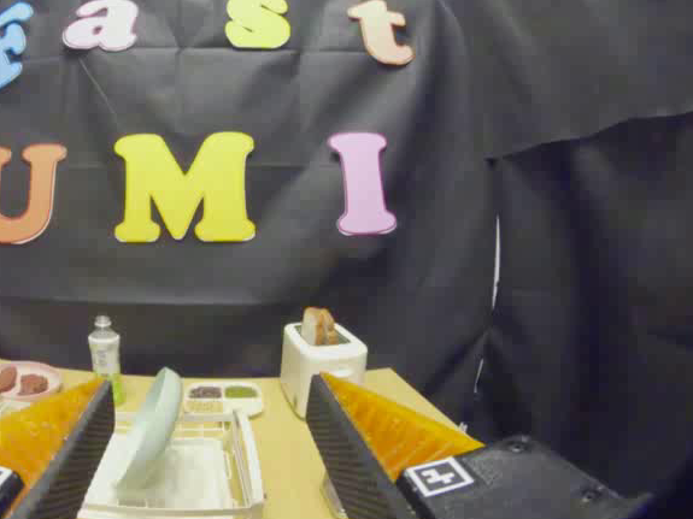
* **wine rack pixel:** Wine rack not visible
